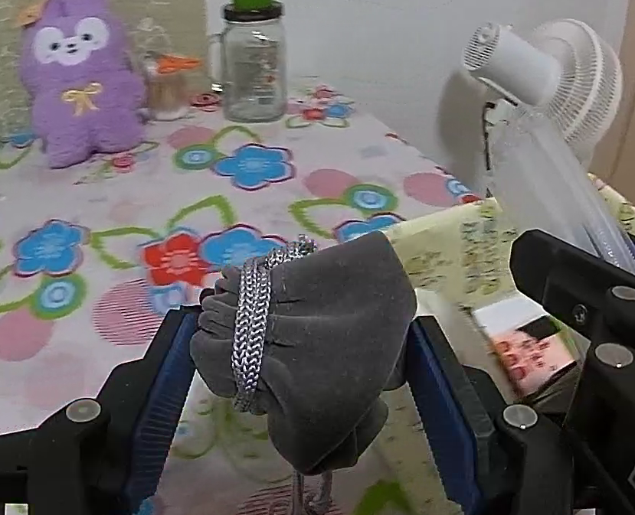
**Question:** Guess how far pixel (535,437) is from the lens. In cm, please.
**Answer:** Roughly 7.1 centimeters from the viewpoint.

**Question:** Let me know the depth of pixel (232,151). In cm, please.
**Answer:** 49.9 centimeters from the camera.

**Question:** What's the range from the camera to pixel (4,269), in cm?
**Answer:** Depth: 34.3 centimeters.

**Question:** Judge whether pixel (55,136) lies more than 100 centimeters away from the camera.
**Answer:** no

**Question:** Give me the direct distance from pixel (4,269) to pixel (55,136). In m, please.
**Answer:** approx 0.183 meters

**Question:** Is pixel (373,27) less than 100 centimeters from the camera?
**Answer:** yes

